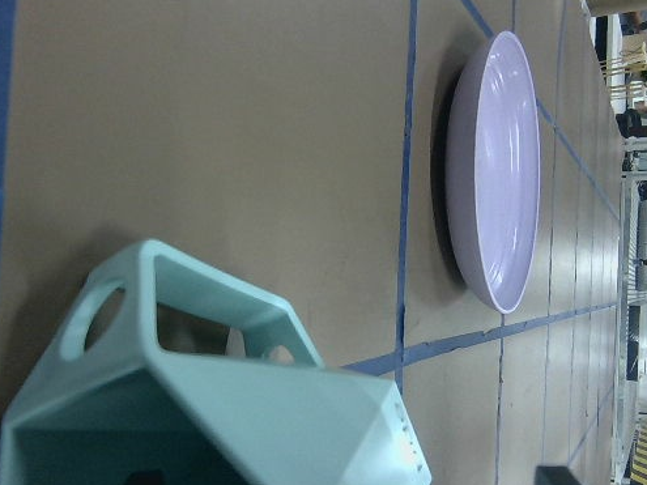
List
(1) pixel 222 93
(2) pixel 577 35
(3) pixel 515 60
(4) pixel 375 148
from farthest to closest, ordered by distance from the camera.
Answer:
(2) pixel 577 35, (3) pixel 515 60, (4) pixel 375 148, (1) pixel 222 93

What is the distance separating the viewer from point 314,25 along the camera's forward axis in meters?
0.25

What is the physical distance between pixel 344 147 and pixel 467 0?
22.2cm

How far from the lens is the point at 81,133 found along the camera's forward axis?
150 millimetres

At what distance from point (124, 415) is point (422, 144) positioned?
0.849ft

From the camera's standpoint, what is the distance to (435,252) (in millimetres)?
386

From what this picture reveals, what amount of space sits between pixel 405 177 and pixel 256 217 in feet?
0.47

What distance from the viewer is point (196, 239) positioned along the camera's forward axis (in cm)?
18.9

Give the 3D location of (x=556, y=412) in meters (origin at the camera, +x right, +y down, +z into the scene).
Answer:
(0.320, 0.234, 0.839)

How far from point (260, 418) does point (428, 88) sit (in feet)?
0.95

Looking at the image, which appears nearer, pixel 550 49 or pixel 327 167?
pixel 327 167

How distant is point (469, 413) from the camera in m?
0.46

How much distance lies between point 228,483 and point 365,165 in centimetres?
16.3

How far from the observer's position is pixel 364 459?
0.14 metres

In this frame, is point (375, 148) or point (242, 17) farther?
point (375, 148)

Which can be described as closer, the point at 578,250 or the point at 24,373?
the point at 24,373

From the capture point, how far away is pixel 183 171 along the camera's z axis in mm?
183

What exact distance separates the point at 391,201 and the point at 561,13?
2.007ft

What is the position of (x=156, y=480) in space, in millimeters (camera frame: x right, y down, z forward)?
(-39, 55, 136)

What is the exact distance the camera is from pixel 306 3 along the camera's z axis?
24.5 centimetres

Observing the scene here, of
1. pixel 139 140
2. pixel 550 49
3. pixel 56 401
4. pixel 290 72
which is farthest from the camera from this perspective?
pixel 550 49

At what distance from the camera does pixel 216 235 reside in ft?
0.65

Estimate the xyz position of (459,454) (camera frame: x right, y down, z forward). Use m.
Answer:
(0.099, 0.155, 0.442)
